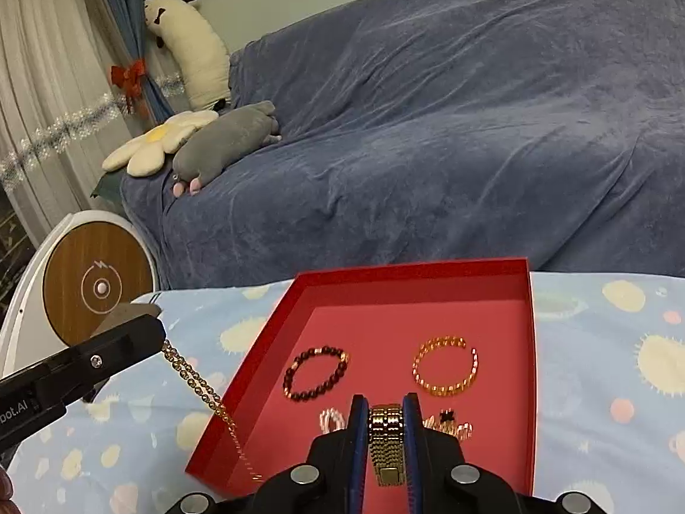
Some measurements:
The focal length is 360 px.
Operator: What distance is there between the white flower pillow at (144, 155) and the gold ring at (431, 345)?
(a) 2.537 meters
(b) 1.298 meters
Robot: (b) 1.298 meters
